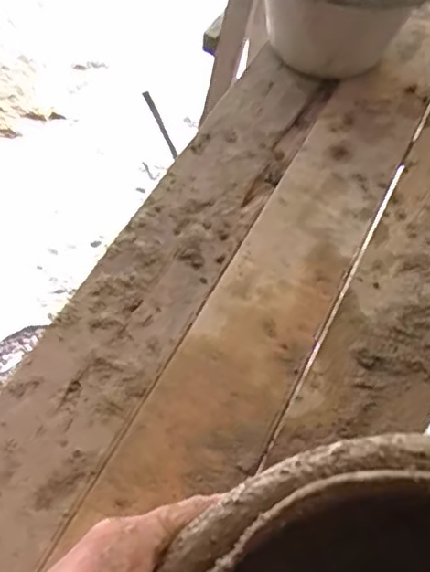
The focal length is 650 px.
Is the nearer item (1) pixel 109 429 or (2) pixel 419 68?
(1) pixel 109 429

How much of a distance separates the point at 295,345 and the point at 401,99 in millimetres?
386

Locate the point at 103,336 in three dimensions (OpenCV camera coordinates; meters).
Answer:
(-0.106, 0.048, 0.624)

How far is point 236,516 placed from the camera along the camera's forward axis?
0.254 m

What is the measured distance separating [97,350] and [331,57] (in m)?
0.469

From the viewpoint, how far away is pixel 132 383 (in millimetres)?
603

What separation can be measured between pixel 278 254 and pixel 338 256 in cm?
6.4

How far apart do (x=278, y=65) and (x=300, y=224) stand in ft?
0.900

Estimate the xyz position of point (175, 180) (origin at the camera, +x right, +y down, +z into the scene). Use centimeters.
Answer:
(-4.5, -12.0, 73.1)

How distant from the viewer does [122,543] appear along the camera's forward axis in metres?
0.249

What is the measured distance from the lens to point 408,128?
0.795 m

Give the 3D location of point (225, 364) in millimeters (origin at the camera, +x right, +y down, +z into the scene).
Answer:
(10, 73, 618)

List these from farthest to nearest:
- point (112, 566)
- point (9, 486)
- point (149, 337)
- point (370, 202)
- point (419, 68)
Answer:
point (419, 68), point (370, 202), point (149, 337), point (9, 486), point (112, 566)

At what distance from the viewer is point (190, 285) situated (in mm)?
655

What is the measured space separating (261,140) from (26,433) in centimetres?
42.3

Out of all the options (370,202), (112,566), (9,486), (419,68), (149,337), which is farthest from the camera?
(419,68)

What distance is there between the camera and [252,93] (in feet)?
2.688

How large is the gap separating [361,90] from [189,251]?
1.085 feet

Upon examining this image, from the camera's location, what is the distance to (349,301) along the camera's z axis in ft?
2.171

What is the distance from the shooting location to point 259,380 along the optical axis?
2.043 feet

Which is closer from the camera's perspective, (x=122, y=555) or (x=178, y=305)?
(x=122, y=555)

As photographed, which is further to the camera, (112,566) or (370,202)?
(370,202)

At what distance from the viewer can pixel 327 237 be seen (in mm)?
700
